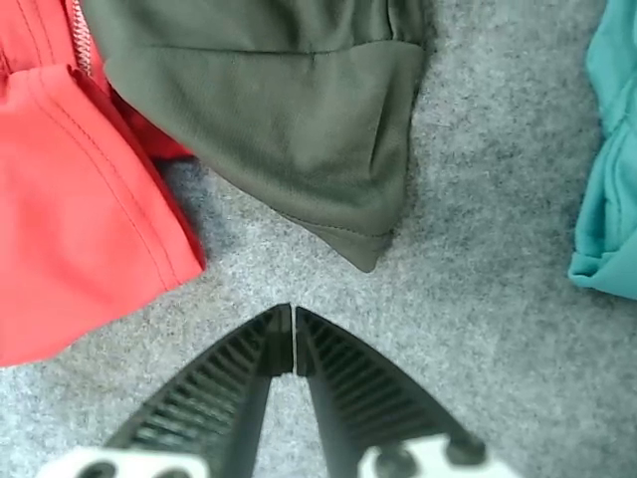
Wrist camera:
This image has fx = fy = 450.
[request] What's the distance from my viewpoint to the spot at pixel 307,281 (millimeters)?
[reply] 197mm
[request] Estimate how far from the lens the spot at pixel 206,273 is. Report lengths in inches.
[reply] 8.2in
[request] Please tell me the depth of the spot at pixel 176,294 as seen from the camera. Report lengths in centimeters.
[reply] 21.2cm
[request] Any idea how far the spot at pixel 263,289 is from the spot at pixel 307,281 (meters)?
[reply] 0.021m
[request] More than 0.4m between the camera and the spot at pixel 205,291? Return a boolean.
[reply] False
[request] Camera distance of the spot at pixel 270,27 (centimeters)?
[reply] 16.2cm
